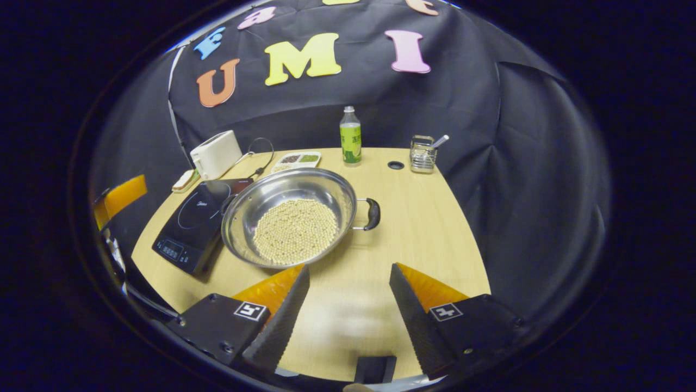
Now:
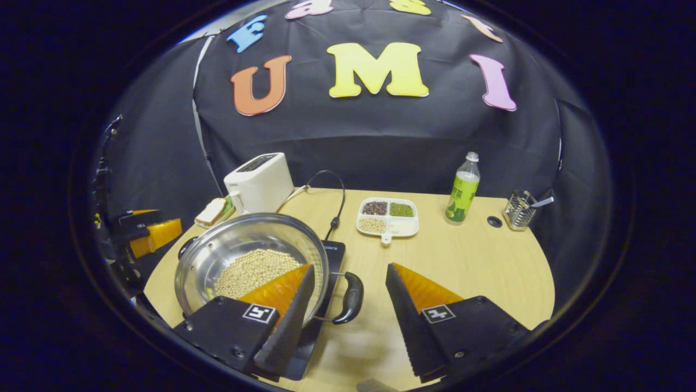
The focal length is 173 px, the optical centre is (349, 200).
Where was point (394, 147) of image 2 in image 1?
[315, 115]
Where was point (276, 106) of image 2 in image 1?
[229, 98]
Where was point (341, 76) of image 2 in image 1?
[273, 69]
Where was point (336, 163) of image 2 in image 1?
[273, 133]
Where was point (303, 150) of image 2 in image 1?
[249, 127]
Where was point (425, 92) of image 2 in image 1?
[338, 70]
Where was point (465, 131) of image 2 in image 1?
[374, 95]
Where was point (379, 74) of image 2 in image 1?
[301, 62]
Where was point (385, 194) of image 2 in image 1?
[304, 150]
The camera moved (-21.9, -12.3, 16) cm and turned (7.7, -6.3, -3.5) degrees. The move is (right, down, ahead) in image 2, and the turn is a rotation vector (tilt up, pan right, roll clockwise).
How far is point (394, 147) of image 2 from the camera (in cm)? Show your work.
Same point in image 1: (315, 115)
Lens distortion: too large to triangulate
Depth by eye ≈ 60.1 cm
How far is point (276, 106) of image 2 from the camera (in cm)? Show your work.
Same point in image 1: (229, 98)
Lens distortion: too large to triangulate
Depth by eye ≈ 55.0 cm
